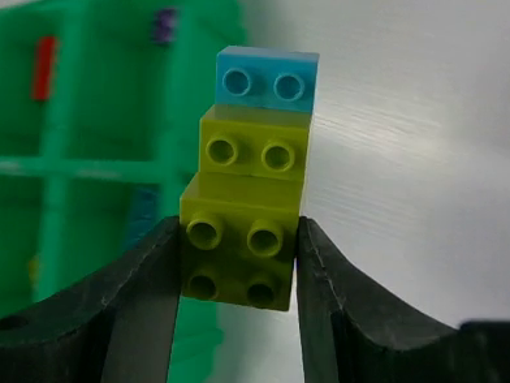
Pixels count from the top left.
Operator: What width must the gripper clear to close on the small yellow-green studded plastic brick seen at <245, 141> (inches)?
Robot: About 0.8in, judging by the image.
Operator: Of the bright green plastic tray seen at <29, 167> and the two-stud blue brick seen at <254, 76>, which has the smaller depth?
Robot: The closer one is the two-stud blue brick.
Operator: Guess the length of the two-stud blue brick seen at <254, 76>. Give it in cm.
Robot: Somewhere around 3.1cm.
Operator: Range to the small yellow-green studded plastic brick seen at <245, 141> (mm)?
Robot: Roughly 145mm.
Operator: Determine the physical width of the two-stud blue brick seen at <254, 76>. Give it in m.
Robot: I'd say 0.018m.
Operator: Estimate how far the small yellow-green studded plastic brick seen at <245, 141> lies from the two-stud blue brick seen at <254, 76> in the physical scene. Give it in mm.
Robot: Around 23mm, point to point.
